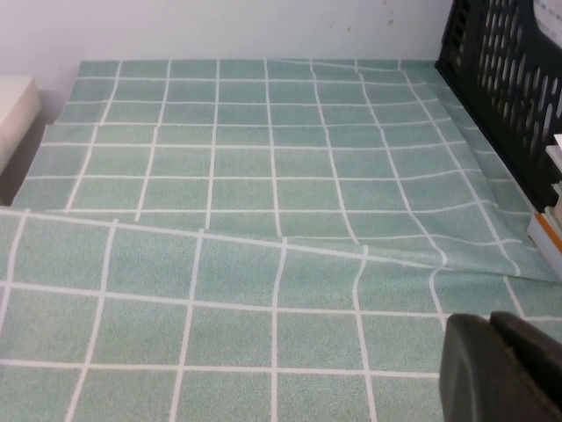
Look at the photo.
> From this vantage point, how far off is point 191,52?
22.2 inches.
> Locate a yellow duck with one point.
No yellow duck visible.
